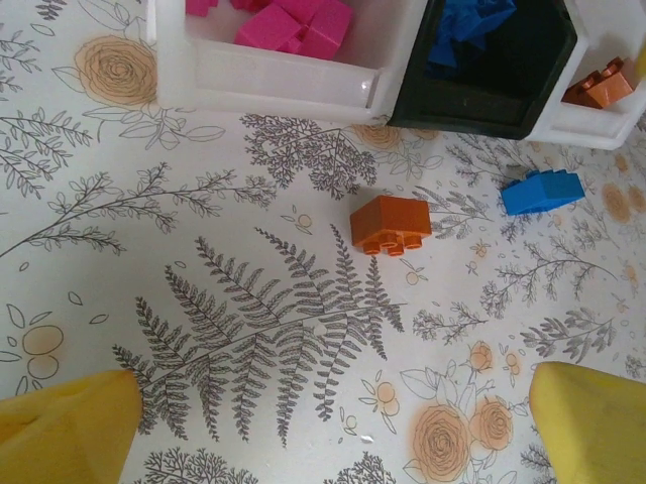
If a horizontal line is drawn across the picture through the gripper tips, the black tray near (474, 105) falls above it.
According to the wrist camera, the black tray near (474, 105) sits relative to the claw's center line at 1.7 in up.
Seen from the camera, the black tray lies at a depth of 9.5 in.
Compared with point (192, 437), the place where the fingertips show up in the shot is higher.
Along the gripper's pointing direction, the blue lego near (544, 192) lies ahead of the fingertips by 7.2 in.
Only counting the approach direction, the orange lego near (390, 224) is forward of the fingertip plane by 4.4 in.
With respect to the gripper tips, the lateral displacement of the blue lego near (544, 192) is 5.7 in to the right.
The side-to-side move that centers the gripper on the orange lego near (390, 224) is 1.2 in to the right.
